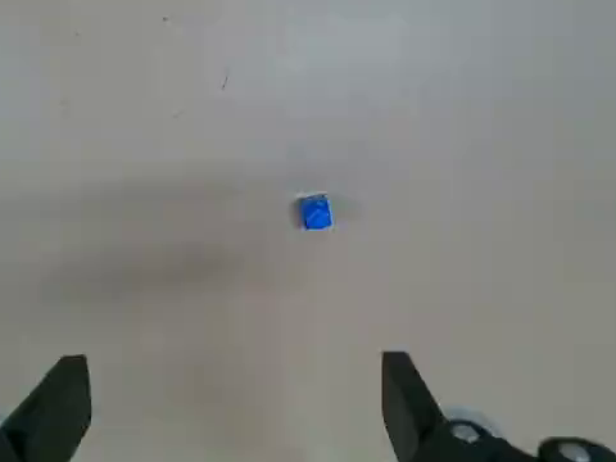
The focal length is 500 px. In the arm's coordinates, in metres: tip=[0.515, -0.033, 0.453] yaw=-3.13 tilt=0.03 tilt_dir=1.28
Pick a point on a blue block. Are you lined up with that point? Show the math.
Blue block: pixel (315, 208)
Going straight down, the gripper lands at: (264, 174)
Gap right in the picture: about 0.060 m
Gap up in the picture: about -0.037 m
Picture right, in the arm's axes = (cos(yaw), sin(yaw)) = (cos(-3.13), sin(-3.13)) = (-1.000, -0.012)
Picture up, in the arm's axes = (-sin(yaw), cos(yaw)) = (0.012, -1.000)
Move = gap right * picture right + gap up * picture up = 0.060 * (-1.000, -0.012) + (-0.037) * (0.012, -1.000) = (-0.060, 0.036) m
New position = tip + move = (0.515, -0.033) + (-0.060, 0.036) = (0.455, 0.003) m
Distance to move = sqrt((-0.060)^2 + 0.036^2) = 0.070 m
Lined up (within 0.02 m)? 0.070 >= 0.02, so no
